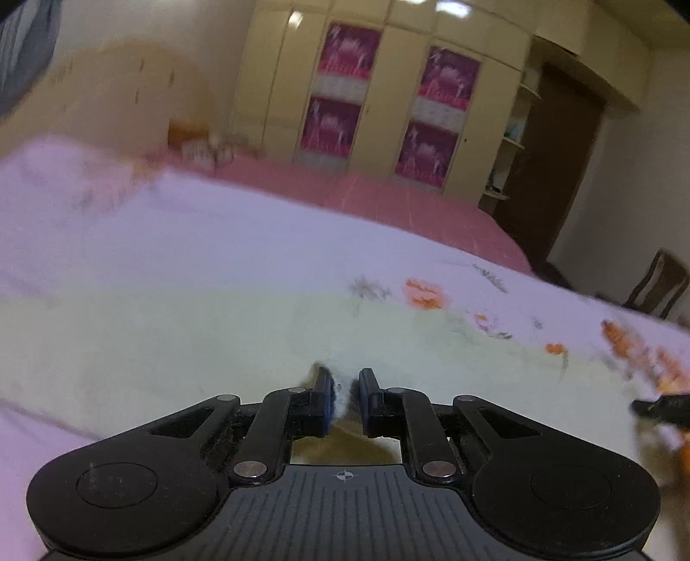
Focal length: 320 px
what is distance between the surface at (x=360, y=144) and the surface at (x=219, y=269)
2.28 m
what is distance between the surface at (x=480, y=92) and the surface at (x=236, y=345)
2.55 m
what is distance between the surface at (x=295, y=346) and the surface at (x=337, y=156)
2.36 m
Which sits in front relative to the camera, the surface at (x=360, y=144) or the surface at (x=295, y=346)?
the surface at (x=295, y=346)
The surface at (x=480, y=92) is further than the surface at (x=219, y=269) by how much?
1.64 m
